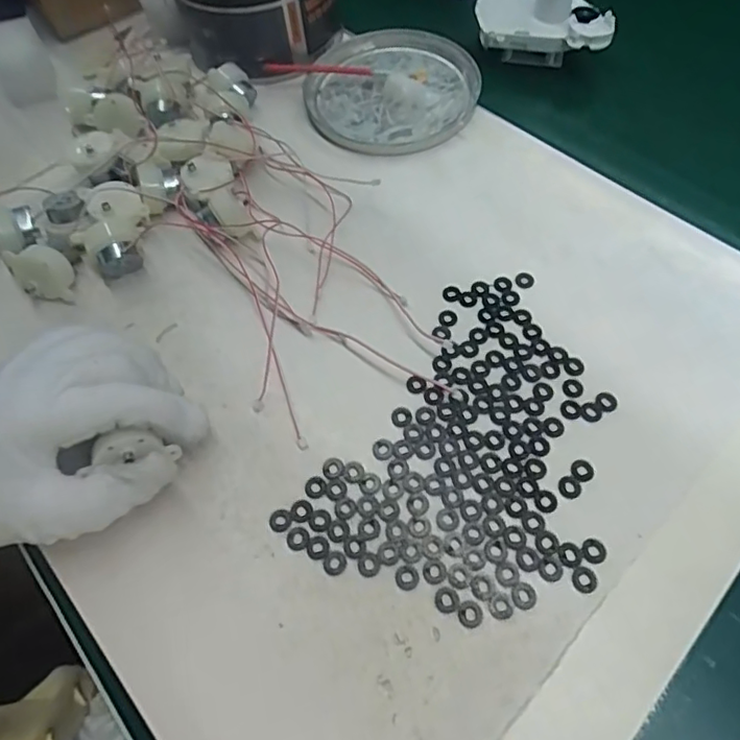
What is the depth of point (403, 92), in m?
0.451
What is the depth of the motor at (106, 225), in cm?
37.2
